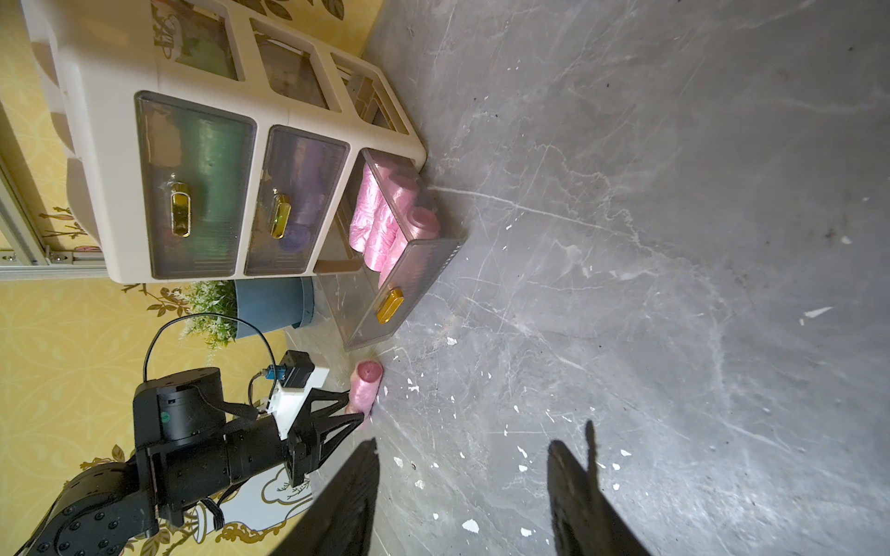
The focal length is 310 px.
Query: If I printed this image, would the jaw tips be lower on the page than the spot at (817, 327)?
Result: Yes
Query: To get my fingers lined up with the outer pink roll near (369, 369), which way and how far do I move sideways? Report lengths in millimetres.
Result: Left by 118 millimetres
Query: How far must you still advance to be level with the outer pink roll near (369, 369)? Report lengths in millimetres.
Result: 271 millimetres
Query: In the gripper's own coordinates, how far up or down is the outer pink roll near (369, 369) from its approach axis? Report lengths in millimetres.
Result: Down by 209 millimetres
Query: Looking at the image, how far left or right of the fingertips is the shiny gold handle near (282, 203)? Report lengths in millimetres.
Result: Left by 167 millimetres
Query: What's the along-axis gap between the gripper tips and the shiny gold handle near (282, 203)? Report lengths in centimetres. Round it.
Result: 24 centimetres
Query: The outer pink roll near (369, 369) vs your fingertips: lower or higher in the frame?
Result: Higher
